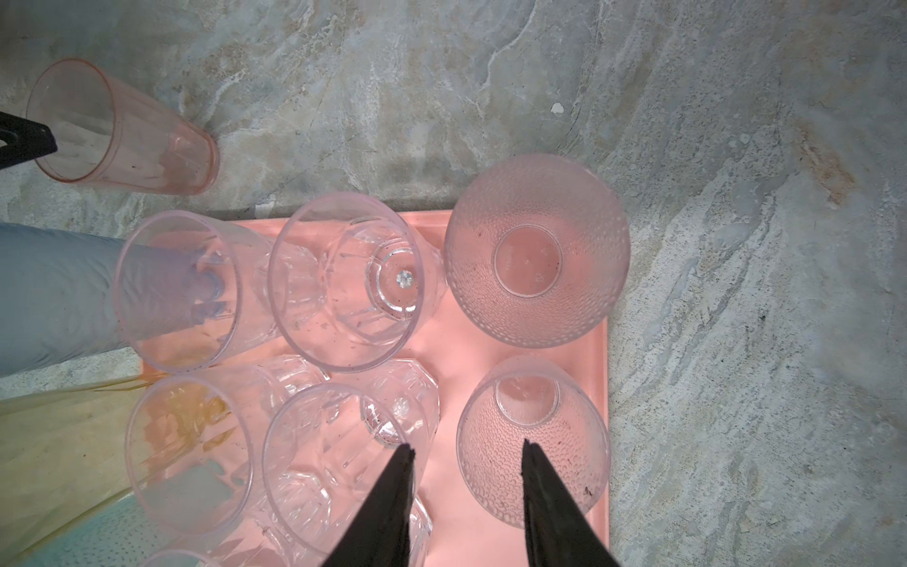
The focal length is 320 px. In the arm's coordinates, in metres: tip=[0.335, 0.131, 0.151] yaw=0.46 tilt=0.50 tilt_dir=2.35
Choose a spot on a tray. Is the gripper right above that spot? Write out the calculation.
Tray: at (458, 353)
Going straight down, the gripper lands at: (495, 353)
Gap right in the image ≈ -0.028 m
Gap up in the image ≈ -0.001 m
Image right, in the arm's axes = (cos(yaw), sin(yaw)) = (cos(0.46), sin(0.46)) = (0.896, 0.444)
Image up, in the arm's axes = (-sin(yaw), cos(yaw)) = (-0.444, 0.896)
Move = gap right * image right + gap up * image up = -0.028 * (0.896, 0.444) + (-0.001) * (-0.444, 0.896) = (-0.025, -0.013) m
Target = tip + move = (0.335, 0.131) + (-0.025, -0.013) = (0.310, 0.118) m
Distance to move = sqrt((-0.025)^2 + (-0.013)^2) = 0.028 m
Lined up (within 0.02 m)? 0.028 >= 0.02, so no
